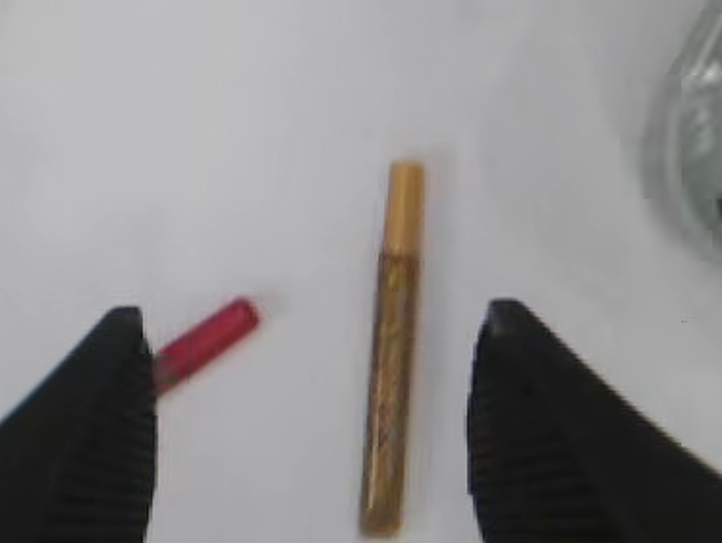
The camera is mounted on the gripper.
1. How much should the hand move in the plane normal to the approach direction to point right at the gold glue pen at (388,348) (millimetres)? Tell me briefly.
Move 30 millimetres right and 124 millimetres down.
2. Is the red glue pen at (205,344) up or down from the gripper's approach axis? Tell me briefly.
Shift down.
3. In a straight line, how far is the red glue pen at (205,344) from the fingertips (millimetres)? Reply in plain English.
Straight-line range from the fingertips to the red glue pen at (205,344): 216 millimetres.
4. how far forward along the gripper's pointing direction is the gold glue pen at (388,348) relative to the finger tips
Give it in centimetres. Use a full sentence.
Only counting the approach direction, the gold glue pen at (388,348) is forward of the fingertip plane by 15.8 centimetres.
